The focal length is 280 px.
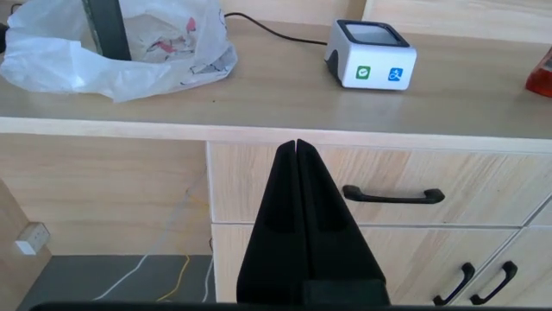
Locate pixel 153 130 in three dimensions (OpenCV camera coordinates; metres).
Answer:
(-0.115, -0.032, 0.271)

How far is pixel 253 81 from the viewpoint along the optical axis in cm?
37.7

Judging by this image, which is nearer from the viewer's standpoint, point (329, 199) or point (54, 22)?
point (329, 199)

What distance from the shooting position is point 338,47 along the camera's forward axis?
39.9 cm

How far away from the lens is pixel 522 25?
64.5cm

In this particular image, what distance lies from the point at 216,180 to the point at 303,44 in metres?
0.330

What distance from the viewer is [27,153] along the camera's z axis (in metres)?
0.795

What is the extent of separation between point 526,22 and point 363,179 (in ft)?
2.199

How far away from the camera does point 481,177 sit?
0.345 m

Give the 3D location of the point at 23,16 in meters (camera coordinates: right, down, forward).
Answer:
(-0.286, -0.170, 0.322)

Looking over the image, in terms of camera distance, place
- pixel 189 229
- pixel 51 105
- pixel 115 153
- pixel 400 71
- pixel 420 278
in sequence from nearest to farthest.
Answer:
pixel 51 105
pixel 400 71
pixel 420 278
pixel 115 153
pixel 189 229

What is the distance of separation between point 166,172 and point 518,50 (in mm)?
920

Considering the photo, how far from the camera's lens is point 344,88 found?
37.9cm

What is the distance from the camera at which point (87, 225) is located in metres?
0.979

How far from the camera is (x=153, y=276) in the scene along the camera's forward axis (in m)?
1.016

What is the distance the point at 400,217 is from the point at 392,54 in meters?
0.221

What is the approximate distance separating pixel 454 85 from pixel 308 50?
0.238 metres

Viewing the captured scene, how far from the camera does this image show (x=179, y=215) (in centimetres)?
96.1

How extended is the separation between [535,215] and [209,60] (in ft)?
1.633

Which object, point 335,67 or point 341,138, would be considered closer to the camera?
point 341,138

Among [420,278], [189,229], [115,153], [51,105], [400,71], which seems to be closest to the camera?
[51,105]

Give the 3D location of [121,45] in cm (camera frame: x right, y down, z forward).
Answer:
(-19.7, -15.5, 36.3)

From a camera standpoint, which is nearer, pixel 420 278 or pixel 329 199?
pixel 329 199
